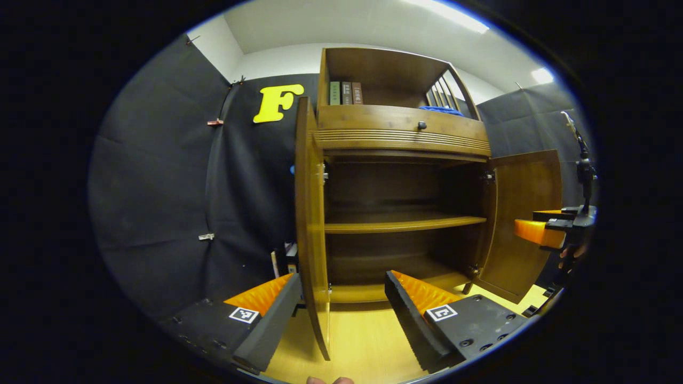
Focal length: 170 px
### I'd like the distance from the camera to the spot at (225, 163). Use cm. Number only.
80.5

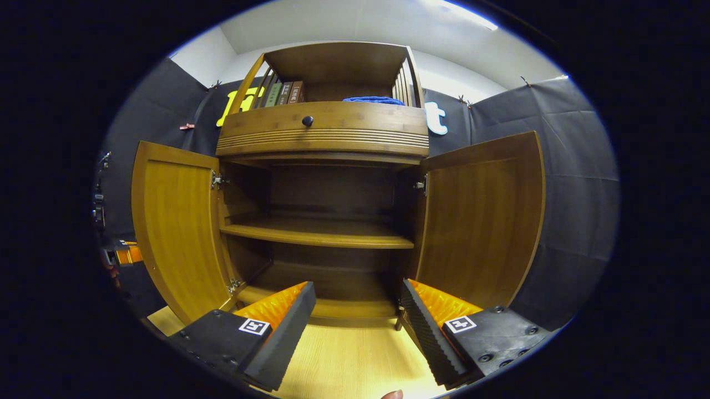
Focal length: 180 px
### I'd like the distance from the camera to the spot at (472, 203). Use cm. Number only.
23.2

